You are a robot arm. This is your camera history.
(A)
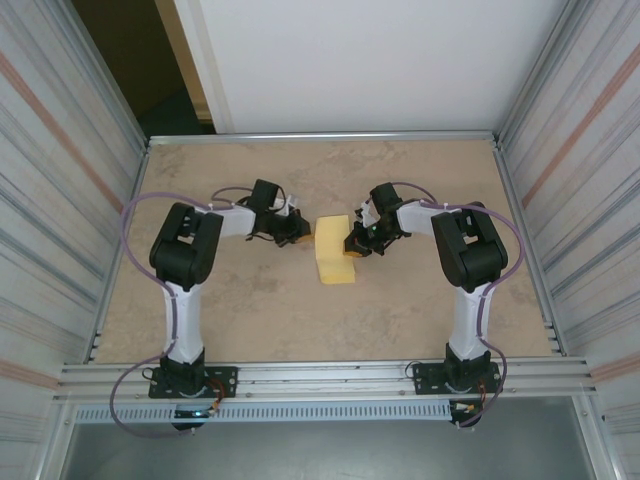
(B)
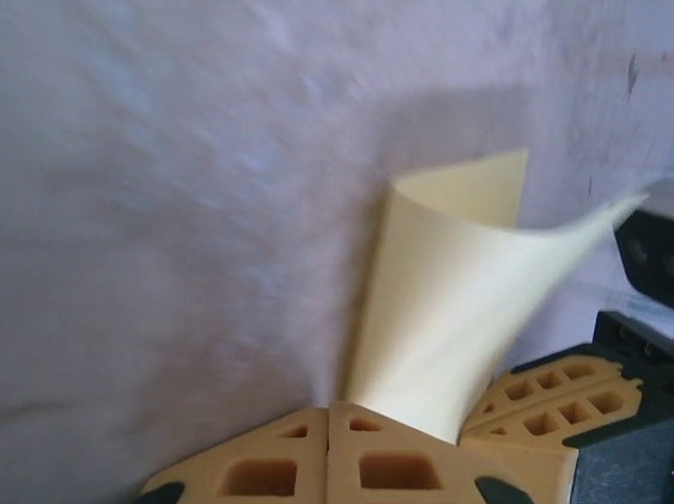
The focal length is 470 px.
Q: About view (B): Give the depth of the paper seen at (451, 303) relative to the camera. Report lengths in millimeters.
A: About 107 millimetres
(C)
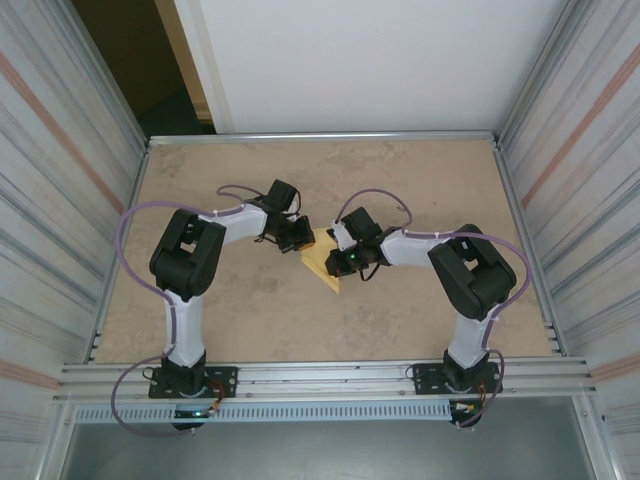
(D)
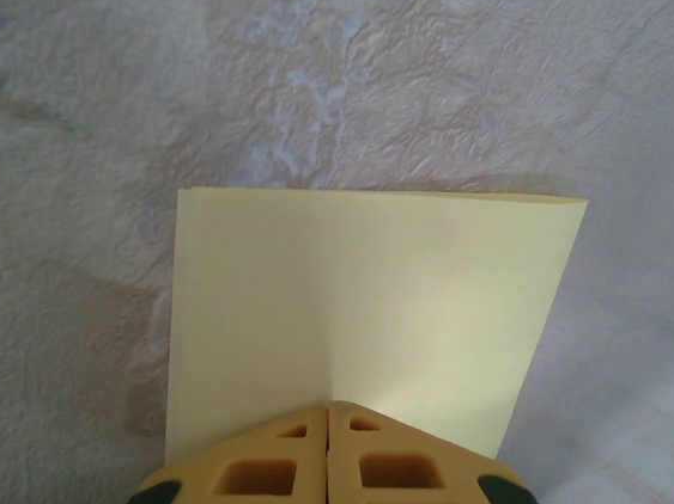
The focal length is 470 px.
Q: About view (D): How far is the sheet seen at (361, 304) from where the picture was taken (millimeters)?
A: About 88 millimetres
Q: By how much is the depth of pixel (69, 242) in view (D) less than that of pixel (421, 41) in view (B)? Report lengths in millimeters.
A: 38 millimetres
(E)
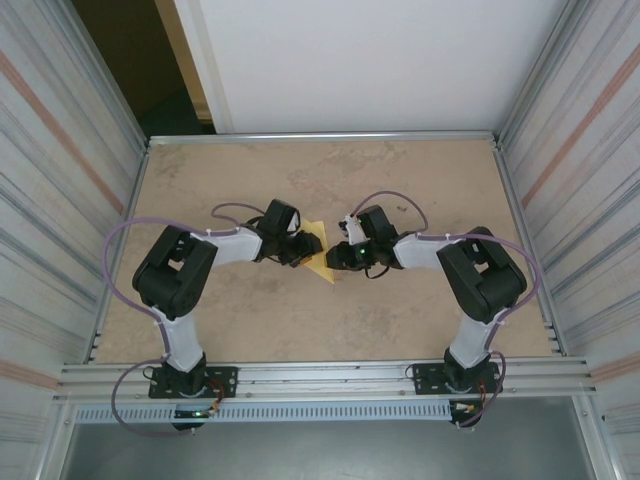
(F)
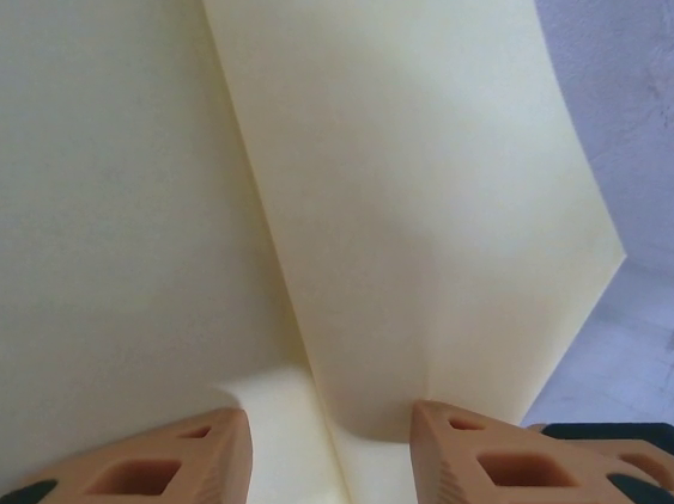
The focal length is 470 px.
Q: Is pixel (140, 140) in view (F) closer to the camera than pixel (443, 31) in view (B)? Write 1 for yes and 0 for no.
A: 1
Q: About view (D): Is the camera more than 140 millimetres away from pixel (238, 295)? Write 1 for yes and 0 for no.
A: 0
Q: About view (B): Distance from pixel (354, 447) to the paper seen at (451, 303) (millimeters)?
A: About 46 millimetres
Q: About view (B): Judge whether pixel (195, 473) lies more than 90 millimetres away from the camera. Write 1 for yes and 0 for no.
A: 0
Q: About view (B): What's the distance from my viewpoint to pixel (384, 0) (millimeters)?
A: About 81 millimetres
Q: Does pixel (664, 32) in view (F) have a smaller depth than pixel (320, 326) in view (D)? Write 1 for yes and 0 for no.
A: 0
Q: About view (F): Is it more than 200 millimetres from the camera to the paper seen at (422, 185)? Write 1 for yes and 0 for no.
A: 0
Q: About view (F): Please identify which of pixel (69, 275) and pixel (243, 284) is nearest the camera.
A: Pixel (69, 275)
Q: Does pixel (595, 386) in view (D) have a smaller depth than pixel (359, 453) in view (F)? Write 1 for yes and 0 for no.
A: 0
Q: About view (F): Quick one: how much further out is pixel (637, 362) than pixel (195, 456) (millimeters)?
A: About 230 millimetres
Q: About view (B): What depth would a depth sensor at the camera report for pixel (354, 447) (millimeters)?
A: About 72 millimetres
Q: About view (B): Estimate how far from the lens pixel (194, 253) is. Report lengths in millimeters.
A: About 62 millimetres
